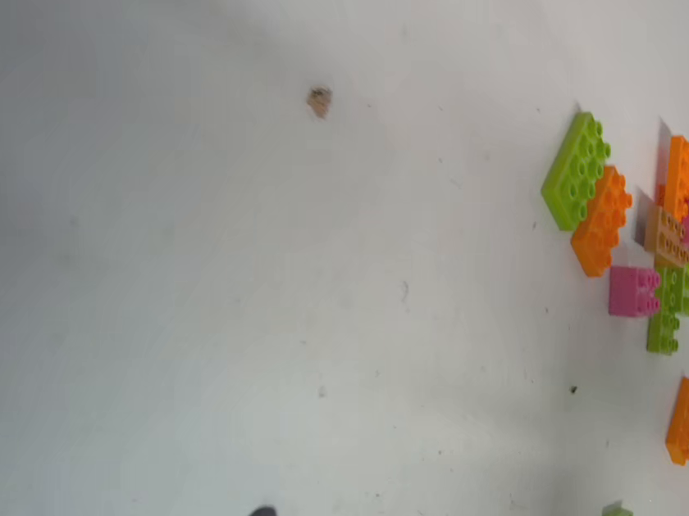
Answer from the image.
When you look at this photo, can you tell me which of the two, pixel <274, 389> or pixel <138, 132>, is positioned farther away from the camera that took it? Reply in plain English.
Comparing how far pixel <274, 389> and pixel <138, 132> are from the camera, the farther is pixel <274, 389>.
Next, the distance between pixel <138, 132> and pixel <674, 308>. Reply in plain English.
Pixel <138, 132> and pixel <674, 308> sit about 400 millimetres from each other.
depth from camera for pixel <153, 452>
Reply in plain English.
The distance between the camera and pixel <153, 452> comes out to 169 millimetres.
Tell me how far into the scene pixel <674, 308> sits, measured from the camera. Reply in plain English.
Measured from the camera, pixel <674, 308> is 397 millimetres away.
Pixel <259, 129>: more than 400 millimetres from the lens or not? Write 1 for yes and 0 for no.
0
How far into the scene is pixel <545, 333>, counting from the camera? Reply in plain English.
Pixel <545, 333> lies at roughly 298 millimetres from the camera.
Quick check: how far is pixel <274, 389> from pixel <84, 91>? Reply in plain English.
In the real scene, pixel <274, 389> and pixel <84, 91> are separated by 98 millimetres, point to point.
